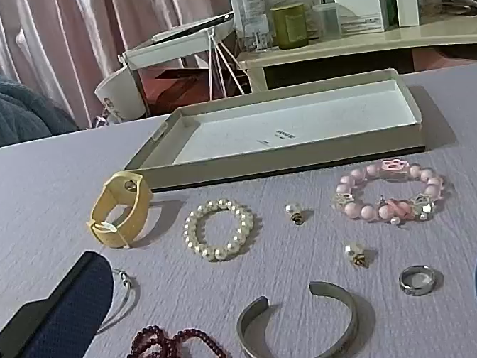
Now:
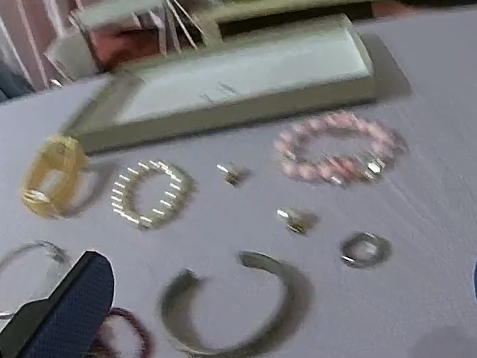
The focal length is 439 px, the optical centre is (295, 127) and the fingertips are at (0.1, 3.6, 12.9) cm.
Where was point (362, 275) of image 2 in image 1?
[419, 301]
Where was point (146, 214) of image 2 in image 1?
[215, 247]
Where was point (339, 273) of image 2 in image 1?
[399, 300]
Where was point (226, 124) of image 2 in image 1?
[287, 168]
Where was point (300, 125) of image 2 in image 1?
[357, 170]
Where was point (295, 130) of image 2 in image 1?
[352, 174]
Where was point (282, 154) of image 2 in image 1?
[342, 196]
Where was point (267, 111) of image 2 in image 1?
[324, 157]
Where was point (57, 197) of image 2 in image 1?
[125, 228]
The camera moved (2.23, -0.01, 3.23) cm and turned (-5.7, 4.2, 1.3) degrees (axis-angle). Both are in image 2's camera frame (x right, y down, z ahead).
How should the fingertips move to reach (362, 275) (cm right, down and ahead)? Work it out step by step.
Same point in image 1: (419, 301)
Lens distortion: too large to triangulate
Depth by eye ~ 21.4 cm
Right of the camera ~ 3.4 cm
Down from the camera ~ 7.5 cm
From the fingertips = (right, down, depth) - fingertips = (3.4, 7.5, 21.4) - (0.1, 3.6, 12.9) = (3.3, 3.9, 8.5) cm
Between the fingers? no
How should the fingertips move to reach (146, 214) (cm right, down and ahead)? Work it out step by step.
Same point in image 1: (215, 247)
Lens distortion: too large to triangulate
Depth by eye ~ 29.4 cm
Right of the camera ~ -10.5 cm
Down from the camera ~ 6.1 cm
From the fingertips = (right, down, depth) - fingertips = (-10.5, 6.1, 29.4) - (0.1, 3.6, 12.9) = (-10.6, 2.5, 16.5) cm
Between the fingers? no
